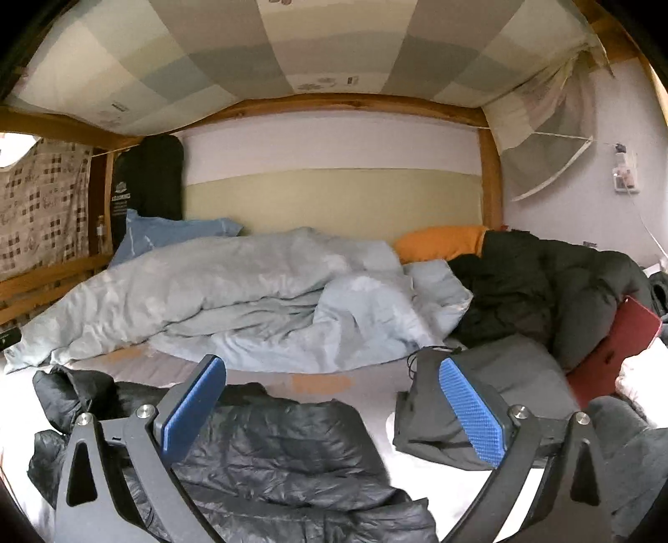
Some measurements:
**Are the camera and the surface at (511, 257) more than 200 mm apart?
[A] No [B] Yes**
[B] Yes

**Assess if the surface at (467, 157) is at a larger distance from the camera than the surface at (363, 326).
[A] Yes [B] No**
[A] Yes

**Tell me the distance between the camera and the surface at (469, 384).
[A] 56 mm [B] 80 mm**
[B] 80 mm

**distance camera the surface at (504, 147)
[A] 411 mm [B] 784 mm [C] 1498 mm [D] 2861 mm**
[B] 784 mm

**Give me the range from the camera to the surface at (406, 292).
[A] 1269 mm [B] 626 mm [C] 2573 mm [D] 308 mm**
[B] 626 mm

**What's the 3D distance the surface at (469, 384) to the surface at (363, 326)?
[A] 542 mm [B] 284 mm [C] 149 mm [D] 1034 mm**
[A] 542 mm

**Tell me if the surface at (536, 249) is nearer to the camera than 190 mm.
[A] Yes [B] No**
[B] No

